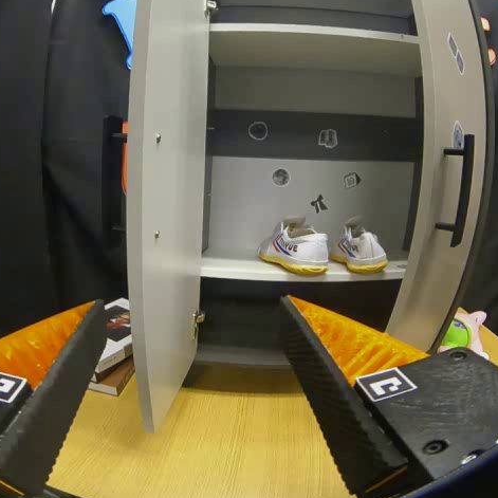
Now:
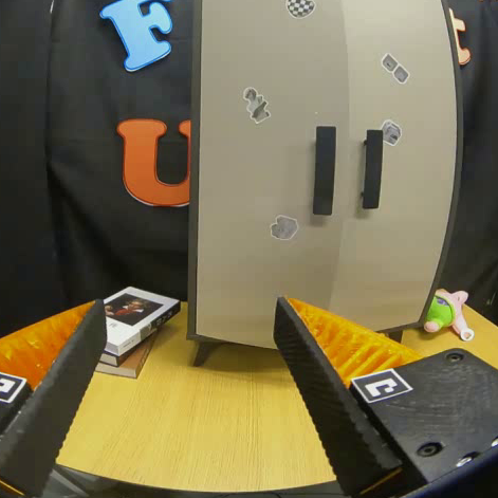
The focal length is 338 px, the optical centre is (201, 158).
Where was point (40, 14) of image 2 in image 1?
[40, 10]
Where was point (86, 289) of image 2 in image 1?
[79, 296]
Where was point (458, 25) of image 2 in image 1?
[483, 24]
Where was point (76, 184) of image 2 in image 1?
[73, 187]
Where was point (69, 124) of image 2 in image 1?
[67, 124]
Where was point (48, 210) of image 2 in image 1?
[43, 214]
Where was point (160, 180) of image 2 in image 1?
hidden
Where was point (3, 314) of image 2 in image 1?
out of view
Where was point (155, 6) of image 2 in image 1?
hidden
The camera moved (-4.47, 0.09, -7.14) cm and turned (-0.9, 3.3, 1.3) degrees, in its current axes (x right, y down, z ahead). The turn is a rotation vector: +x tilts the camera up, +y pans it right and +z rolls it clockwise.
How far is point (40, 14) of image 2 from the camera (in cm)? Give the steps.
Match in image 1: (40, 10)
Lens distortion: too large to triangulate
Depth ≈ 92.1 cm
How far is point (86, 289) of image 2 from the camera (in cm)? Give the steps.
Match in image 1: (79, 296)
Lens distortion: too large to triangulate
Depth ≈ 106.9 cm
